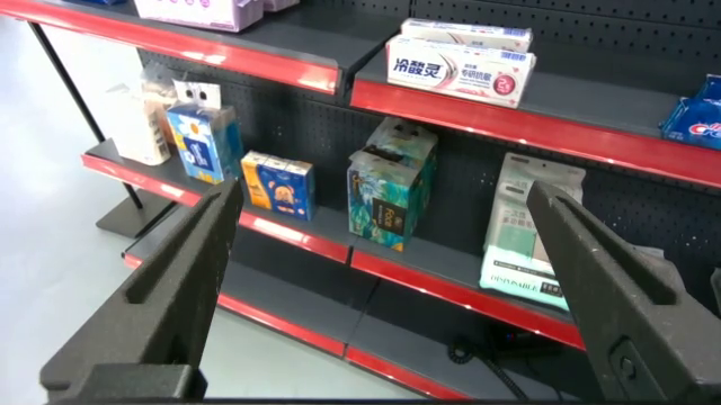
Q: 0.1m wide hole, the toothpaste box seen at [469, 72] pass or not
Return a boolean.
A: True
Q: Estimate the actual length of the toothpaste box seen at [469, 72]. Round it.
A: Around 0.18m.
